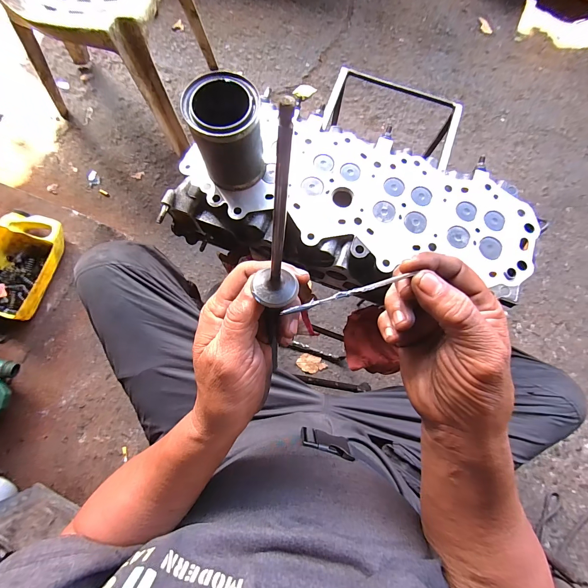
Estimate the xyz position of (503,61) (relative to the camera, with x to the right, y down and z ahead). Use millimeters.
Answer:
(777, -865, 1113)

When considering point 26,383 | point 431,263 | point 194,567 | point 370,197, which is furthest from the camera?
point 26,383

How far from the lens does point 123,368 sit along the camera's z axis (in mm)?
403

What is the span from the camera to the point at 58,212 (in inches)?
35.85

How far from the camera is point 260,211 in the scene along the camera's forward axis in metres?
0.407

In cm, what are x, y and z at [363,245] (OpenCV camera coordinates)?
(9.3, -6.5, 39.9)

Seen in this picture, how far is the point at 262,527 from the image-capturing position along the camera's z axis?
228 millimetres

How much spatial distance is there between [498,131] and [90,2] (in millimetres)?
1282

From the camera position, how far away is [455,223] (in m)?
0.412

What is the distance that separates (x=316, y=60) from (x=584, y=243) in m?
1.124

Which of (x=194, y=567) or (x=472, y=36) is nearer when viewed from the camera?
(x=194, y=567)

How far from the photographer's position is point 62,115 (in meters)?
1.050

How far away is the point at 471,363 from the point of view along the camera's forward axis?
6.92 inches

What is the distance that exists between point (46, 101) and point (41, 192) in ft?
1.202

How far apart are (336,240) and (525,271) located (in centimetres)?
25.0

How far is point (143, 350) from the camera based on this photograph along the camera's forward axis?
0.401m

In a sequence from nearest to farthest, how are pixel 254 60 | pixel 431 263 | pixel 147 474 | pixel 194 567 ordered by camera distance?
pixel 431 263, pixel 194 567, pixel 147 474, pixel 254 60

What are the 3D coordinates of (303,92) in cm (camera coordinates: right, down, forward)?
(3.6, -74.0, 110.0)

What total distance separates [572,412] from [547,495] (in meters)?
0.603

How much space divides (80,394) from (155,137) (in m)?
0.855

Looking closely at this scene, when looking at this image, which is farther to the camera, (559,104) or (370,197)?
(559,104)

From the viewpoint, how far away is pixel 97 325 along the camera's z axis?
0.401 m
